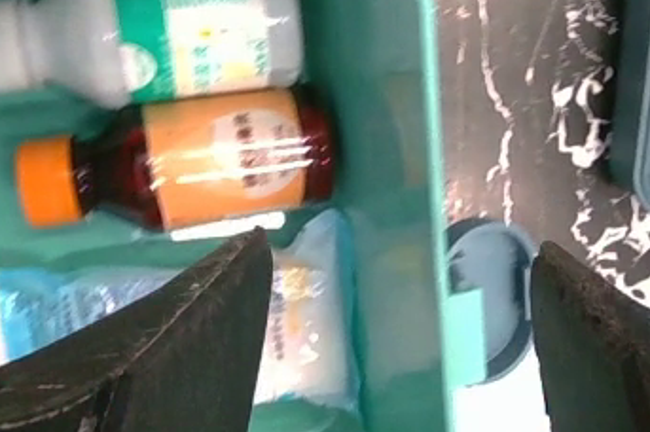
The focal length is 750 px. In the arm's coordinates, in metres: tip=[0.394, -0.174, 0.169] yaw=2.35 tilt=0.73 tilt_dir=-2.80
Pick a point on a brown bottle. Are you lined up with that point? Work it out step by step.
Brown bottle: pixel (211, 158)
Going straight down, the gripper lands at: (291, 152)
Offset right in the picture ≈ -0.025 m
Offset up in the picture ≈ 0.000 m
Picture right, in the arm's axes = (cos(yaw), sin(yaw)) = (cos(2.35), sin(2.35)) = (-0.703, 0.711)
Picture up, in the arm's axes = (-sin(yaw), cos(yaw)) = (-0.711, -0.703)
Move = offset right × picture right + offset up × picture up = -0.025 × (-0.703, 0.711) + 0.000 × (-0.711, -0.703) = (0.018, -0.018) m
Target = tip + move = (0.394, -0.174) + (0.018, -0.018) = (0.412, -0.192) m
Distance to move = √(0.018² + (-0.018)²) = 0.025 m
Lined up (within 0.02 m)? 0.025 ≥ 0.02, so no
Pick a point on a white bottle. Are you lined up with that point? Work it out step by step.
White bottle: pixel (122, 35)
Going straight down, the gripper lands at: (291, 152)
Offset right in the picture ≈ -0.049 m
Offset up in the picture ≈ 0.040 m
Picture right, in the arm's axes = (cos(yaw), sin(yaw)) = (cos(2.35), sin(2.35)) = (-0.703, 0.711)
Picture up, in the arm's axes = (-sin(yaw), cos(yaw)) = (-0.711, -0.703)
Move = offset right × picture right + offset up × picture up = -0.049 × (-0.703, 0.711) + 0.040 × (-0.711, -0.703) = (0.006, -0.063) m
Target = tip + move = (0.394, -0.174) + (0.006, -0.063) = (0.400, -0.237) m
Distance to move = √(0.006² + (-0.063)²) = 0.063 m
Lined up (within 0.02 m)? 0.063 ≥ 0.02, so no
